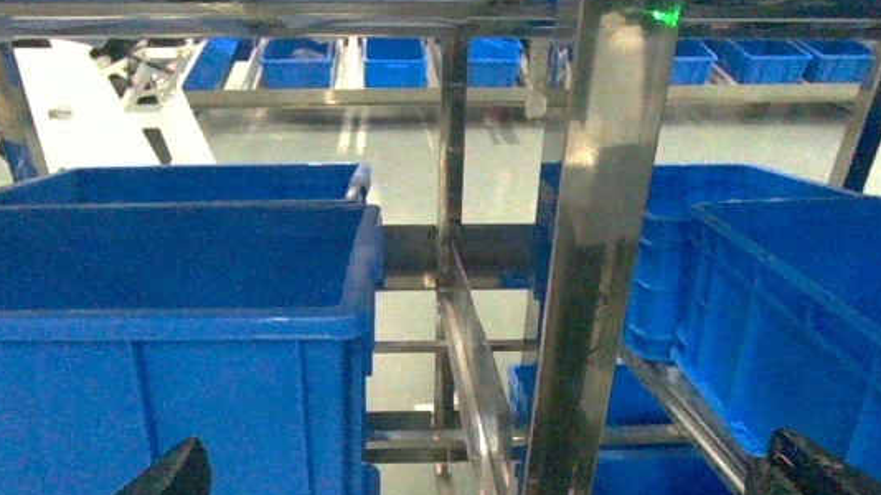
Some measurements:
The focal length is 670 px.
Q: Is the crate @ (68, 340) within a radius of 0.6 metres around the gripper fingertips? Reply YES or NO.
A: YES
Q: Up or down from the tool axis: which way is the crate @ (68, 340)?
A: down
